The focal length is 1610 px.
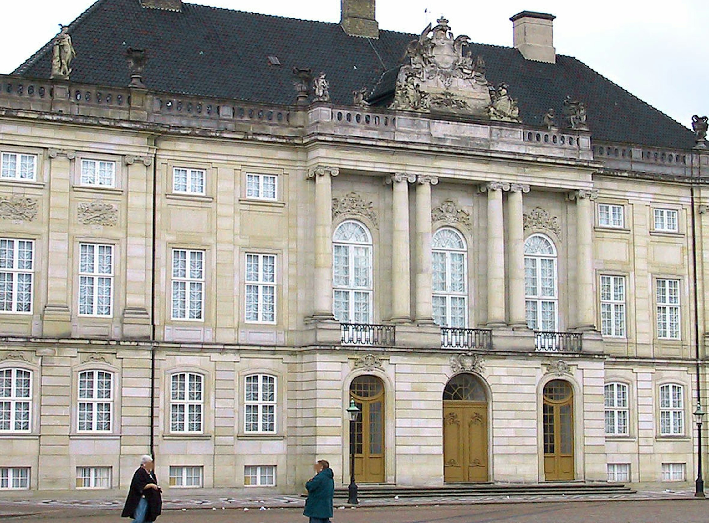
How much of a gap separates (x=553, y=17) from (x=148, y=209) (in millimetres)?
22954

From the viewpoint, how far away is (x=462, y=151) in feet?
184

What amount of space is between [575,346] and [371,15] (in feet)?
49.9

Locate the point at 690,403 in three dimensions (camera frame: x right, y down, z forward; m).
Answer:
(12.86, 5.43, 61.58)

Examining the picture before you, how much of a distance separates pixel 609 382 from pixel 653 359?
214 cm

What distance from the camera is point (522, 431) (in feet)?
184

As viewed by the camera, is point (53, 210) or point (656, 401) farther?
point (656, 401)

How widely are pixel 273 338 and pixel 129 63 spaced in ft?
34.2

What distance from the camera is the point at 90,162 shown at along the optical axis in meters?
50.9

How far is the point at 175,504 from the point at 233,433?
614cm

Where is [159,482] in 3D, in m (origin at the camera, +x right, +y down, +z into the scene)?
(-6.13, 6.94, 51.03)

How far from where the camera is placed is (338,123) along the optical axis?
2131 inches

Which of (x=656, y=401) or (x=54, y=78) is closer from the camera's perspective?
(x=54, y=78)

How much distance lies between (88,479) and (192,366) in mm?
4999

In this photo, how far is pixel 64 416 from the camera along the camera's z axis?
4989 centimetres

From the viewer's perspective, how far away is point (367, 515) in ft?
135

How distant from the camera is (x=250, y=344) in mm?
53312

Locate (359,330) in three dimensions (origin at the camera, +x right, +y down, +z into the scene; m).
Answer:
(0.16, 2.30, 54.22)

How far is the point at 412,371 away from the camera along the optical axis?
54.3 m

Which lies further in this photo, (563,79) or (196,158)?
(563,79)

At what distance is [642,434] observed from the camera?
6037 centimetres
